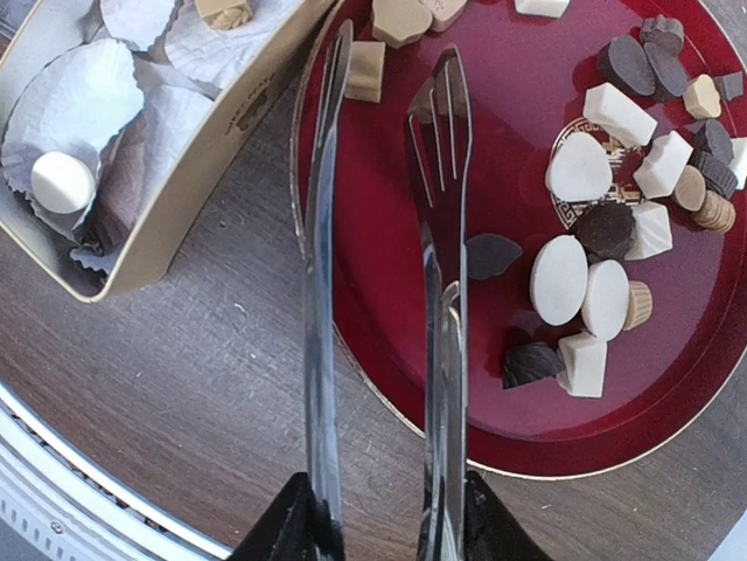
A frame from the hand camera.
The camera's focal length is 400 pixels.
To point the jaws dead-on at the chocolate seen at (623, 64), how much should they move horizontally and vertically in the tool frame (inches)? Roughly is fine.
right: 5, then up: 5
I need the approach-axis distance from the fingertips to the red plate seen at (530, 69). Answer in inches. Roughly is fine.
5
lateral/vertical alignment correction for the red plate seen at (530, 69)
Answer in inches. Roughly is fine.
right: 3, then up: 4
Checking: how far is the chocolate seen at (623, 64) from my camera right now (inches)? Roughly is fine.
6
